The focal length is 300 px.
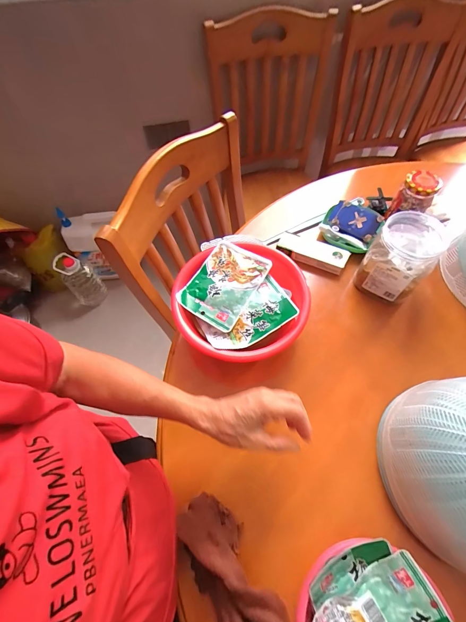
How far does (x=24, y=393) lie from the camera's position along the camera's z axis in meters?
0.239

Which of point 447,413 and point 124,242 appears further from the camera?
point 124,242

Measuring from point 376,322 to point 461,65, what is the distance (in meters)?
1.268

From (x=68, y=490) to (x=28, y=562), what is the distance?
1.92 inches

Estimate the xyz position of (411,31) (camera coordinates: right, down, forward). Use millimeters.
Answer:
(611, -954, 1026)

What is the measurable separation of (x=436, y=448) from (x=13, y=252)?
1572mm

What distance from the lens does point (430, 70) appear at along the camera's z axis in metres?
1.107

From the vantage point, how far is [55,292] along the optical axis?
1.457 metres

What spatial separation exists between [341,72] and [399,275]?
964 millimetres

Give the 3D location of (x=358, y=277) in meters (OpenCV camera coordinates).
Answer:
(0.244, -0.065, 0.584)

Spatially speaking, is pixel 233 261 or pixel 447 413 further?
pixel 233 261

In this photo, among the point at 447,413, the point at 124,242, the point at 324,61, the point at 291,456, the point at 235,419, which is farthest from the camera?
the point at 324,61

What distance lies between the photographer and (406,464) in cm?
38.8

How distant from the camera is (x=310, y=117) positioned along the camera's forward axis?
3.948 ft

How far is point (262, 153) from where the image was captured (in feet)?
4.049

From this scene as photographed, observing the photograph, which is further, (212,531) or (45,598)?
(212,531)

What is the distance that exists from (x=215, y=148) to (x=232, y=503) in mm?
682

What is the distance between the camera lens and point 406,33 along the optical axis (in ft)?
3.380

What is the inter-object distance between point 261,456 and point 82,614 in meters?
0.288

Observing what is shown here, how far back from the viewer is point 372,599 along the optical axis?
1.127 ft

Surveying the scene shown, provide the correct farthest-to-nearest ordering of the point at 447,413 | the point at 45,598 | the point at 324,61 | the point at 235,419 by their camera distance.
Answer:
the point at 324,61 > the point at 447,413 > the point at 235,419 > the point at 45,598

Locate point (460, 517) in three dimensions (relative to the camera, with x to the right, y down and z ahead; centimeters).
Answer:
(25.3, 22.9, 33.3)

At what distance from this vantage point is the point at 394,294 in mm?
543
